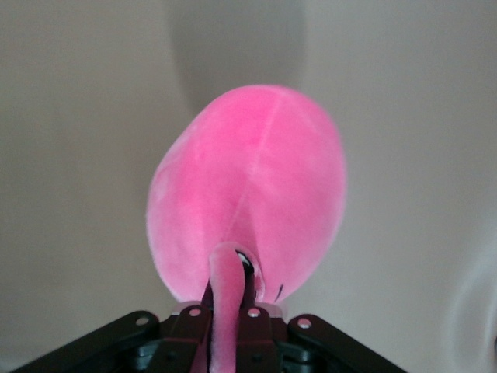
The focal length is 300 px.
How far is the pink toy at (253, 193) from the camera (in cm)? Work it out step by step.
Real span ≈ 15.2 cm
Opposite edges: (174, 294), (321, 109)
Span in pixels = √((321 - 174)² + (294 - 109)²) = 236 px
Distance from the camera = focal length × real span / span in pixels = 300 × 15.2 / 236 = 19.3 cm
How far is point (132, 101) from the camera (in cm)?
41.9
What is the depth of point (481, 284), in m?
0.489
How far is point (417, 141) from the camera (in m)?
0.401
